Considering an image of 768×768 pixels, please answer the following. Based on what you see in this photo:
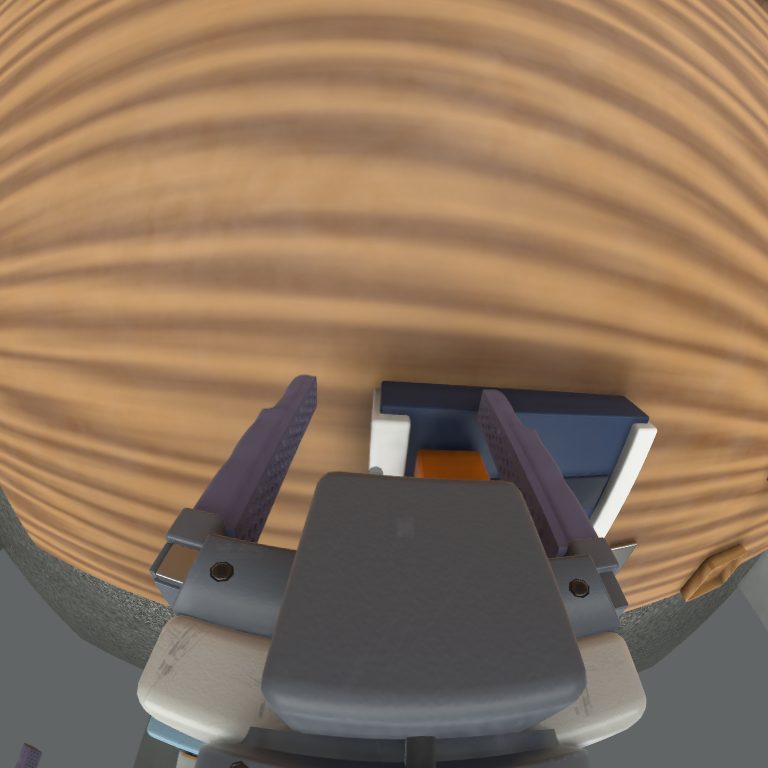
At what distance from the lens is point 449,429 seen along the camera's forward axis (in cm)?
18.3

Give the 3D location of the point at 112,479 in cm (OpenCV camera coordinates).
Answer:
(-26.4, 9.3, 25.3)

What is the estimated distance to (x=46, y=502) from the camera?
28.4cm

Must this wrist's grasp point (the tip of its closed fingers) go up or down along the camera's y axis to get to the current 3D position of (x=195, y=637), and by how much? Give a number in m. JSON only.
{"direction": "down", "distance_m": 0.032}

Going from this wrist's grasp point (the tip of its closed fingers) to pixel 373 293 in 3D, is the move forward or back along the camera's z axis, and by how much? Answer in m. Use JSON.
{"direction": "forward", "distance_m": 0.021}

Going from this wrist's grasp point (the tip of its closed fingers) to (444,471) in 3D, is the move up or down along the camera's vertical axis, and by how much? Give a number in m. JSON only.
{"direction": "down", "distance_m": 0.037}

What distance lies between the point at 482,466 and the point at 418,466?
34mm

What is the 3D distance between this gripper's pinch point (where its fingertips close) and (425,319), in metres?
0.05

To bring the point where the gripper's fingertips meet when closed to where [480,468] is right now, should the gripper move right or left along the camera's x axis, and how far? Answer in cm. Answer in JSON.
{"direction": "right", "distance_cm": 4.3}

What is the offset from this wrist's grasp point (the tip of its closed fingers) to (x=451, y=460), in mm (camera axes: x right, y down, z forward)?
(29, 34, 10)

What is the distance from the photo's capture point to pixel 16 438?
0.24 m

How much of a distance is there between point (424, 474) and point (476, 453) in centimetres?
3.7

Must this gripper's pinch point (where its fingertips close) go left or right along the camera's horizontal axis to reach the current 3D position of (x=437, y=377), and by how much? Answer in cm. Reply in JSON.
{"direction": "right", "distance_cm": 2.5}

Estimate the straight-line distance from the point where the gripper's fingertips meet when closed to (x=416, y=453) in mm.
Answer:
40

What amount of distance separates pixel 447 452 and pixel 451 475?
0.81 inches

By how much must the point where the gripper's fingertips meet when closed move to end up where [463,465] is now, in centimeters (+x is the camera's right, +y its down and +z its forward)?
(3.4, 3.6, 0.6)

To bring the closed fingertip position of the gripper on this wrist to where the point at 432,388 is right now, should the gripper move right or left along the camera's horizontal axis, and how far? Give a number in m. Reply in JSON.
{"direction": "right", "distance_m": 0.021}

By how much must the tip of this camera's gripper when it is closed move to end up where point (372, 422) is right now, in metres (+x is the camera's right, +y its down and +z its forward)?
(-0.013, 0.013, 0.005)

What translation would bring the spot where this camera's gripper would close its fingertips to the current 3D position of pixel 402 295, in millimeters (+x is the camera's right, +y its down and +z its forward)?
(3, -57, 21)

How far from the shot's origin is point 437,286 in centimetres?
18.7
